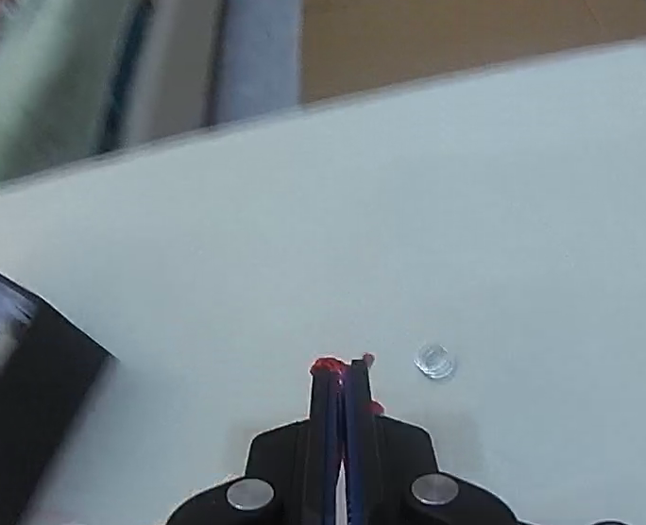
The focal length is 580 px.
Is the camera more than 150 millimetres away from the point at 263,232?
yes
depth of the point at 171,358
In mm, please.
About 254 millimetres.
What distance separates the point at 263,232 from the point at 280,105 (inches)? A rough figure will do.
~30 inches
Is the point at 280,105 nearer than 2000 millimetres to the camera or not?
yes
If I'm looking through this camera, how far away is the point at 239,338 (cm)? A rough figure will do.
Around 25 centimetres.
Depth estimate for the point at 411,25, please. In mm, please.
Maybe 1011 millimetres.
